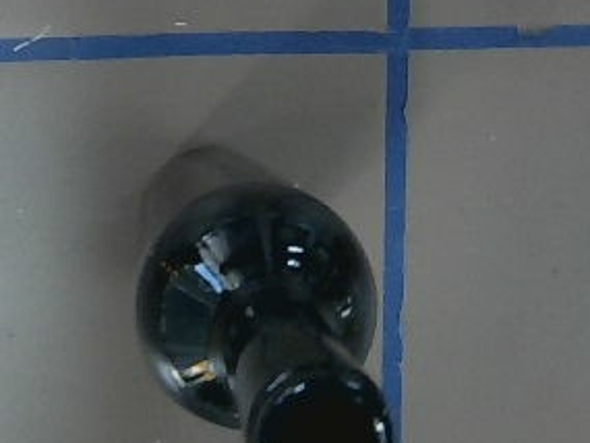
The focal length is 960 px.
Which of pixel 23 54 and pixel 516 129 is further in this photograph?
pixel 516 129

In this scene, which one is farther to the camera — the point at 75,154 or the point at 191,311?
the point at 75,154

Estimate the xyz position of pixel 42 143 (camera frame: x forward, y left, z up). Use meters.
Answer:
(0.408, 0.110, 0.034)

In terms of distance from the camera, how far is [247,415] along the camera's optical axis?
191mm

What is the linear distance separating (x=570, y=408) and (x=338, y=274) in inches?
9.48

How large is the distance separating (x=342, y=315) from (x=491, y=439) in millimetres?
222

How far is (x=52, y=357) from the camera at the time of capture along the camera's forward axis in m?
0.42

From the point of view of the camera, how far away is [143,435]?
439mm

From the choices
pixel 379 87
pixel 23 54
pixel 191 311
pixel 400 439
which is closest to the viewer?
pixel 191 311

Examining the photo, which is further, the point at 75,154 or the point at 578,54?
the point at 578,54

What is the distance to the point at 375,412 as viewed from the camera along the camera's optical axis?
0.18 metres

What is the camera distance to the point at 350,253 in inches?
11.18

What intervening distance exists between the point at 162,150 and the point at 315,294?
6.91 inches

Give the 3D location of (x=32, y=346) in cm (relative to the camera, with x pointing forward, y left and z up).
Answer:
(42.3, 11.8, -5.6)

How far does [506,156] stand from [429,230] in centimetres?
4.8

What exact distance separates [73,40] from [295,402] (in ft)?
0.87

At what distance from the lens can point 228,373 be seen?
24.7cm

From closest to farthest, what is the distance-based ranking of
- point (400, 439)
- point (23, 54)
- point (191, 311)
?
point (191, 311) → point (23, 54) → point (400, 439)

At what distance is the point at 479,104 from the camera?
1.436 ft

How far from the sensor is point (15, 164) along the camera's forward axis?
1.336 feet

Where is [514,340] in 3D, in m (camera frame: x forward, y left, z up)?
(0.461, -0.102, -0.055)

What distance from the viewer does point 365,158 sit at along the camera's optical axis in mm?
433

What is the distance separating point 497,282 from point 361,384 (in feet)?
0.93
